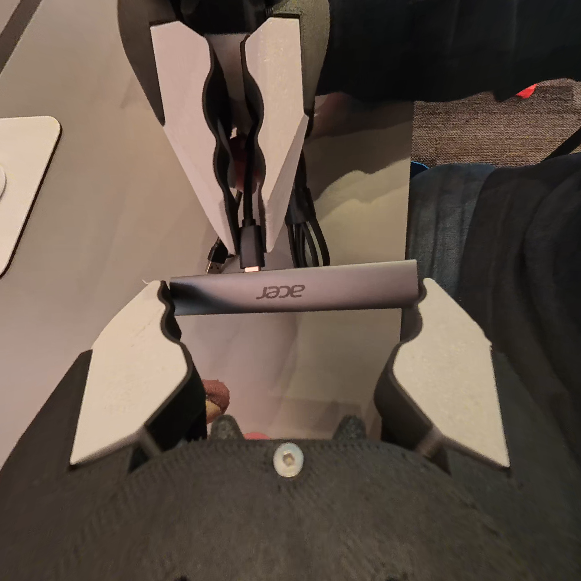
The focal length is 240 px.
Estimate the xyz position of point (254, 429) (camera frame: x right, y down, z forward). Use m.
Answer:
(-0.028, 0.109, 0.191)

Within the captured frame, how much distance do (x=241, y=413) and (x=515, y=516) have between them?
18.0 centimetres

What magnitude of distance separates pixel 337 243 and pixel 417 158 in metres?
1.05

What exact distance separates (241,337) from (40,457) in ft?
0.52

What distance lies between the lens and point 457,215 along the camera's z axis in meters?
0.24

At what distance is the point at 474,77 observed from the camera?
20.5cm

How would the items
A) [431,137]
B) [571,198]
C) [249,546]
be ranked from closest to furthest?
[249,546] → [571,198] → [431,137]

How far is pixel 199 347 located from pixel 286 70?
0.648ft

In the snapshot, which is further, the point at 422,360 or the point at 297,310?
the point at 297,310

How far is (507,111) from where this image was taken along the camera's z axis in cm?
100.1

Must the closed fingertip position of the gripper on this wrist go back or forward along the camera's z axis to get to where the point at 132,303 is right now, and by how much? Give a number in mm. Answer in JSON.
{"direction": "back", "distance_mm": 44}

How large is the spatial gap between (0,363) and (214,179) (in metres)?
0.30

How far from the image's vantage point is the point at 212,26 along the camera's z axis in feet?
0.38

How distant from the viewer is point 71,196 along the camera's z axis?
0.28 metres

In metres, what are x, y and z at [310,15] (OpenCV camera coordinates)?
(0.009, -0.121, 0.108)

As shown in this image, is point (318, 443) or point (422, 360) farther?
point (422, 360)

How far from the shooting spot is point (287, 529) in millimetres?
41

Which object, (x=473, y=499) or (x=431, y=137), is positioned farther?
(x=431, y=137)

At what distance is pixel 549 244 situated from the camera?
171 mm

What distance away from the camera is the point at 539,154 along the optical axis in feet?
3.06

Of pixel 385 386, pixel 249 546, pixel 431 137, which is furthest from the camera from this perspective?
pixel 431 137

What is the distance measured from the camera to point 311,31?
10.8 cm

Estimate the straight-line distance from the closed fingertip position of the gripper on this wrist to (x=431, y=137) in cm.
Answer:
123.1

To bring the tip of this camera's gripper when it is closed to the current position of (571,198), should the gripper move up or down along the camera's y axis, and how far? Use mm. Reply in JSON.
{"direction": "up", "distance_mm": 57}

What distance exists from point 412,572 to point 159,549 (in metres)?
0.04

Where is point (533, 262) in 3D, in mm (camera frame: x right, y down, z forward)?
(173, -20, 173)

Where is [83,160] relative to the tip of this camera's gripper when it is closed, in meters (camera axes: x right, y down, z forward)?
(-0.246, -0.144, 0.147)
